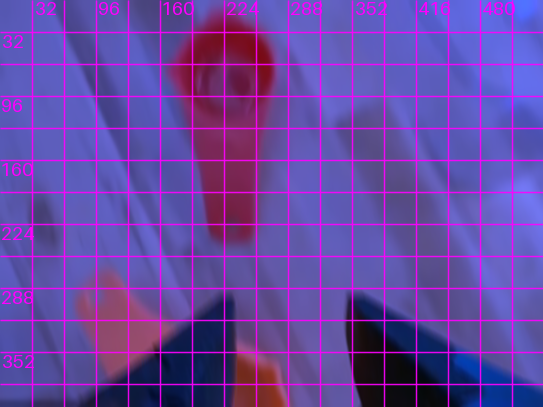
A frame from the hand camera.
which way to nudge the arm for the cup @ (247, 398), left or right left
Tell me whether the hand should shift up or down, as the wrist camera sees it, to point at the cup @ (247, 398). down
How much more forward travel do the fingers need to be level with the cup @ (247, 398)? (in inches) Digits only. 3.1
